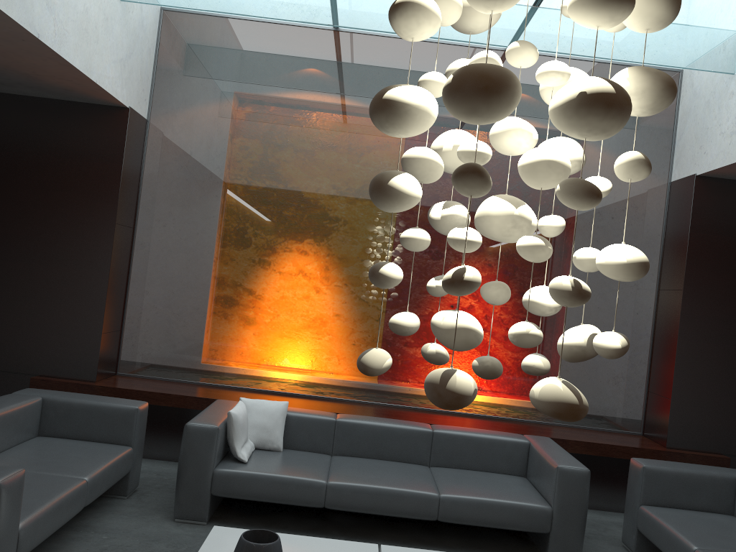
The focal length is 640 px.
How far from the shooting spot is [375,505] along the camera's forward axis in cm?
421

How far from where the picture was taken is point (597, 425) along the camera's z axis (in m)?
6.02

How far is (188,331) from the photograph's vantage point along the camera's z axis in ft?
19.6

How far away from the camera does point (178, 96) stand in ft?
19.8

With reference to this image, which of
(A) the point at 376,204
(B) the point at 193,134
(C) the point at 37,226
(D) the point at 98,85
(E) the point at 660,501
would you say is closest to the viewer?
(A) the point at 376,204

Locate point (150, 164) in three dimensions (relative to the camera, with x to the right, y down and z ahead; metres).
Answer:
(-2.05, -1.05, 6.01)

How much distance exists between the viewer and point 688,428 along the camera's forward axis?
5.54m

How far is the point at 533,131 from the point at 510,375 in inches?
186

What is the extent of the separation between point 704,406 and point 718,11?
3240 mm

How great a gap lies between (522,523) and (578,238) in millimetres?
2874

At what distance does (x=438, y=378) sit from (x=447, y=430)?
12.8 feet

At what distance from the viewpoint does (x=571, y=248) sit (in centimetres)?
604

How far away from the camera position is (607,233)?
6.05m

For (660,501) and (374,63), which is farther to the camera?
(374,63)

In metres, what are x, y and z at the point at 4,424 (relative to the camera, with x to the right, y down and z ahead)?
(-2.29, 0.94, 4.03)

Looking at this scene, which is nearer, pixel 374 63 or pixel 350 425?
pixel 350 425

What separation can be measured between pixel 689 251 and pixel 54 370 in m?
5.60

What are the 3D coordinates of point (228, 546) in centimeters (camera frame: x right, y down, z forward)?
(-78, 152, 359)

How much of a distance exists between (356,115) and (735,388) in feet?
13.7

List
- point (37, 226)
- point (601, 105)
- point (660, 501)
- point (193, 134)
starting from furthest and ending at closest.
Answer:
point (193, 134)
point (37, 226)
point (660, 501)
point (601, 105)

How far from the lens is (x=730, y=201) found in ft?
18.3

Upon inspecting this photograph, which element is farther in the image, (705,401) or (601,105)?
(705,401)

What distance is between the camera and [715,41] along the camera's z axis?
16.9ft
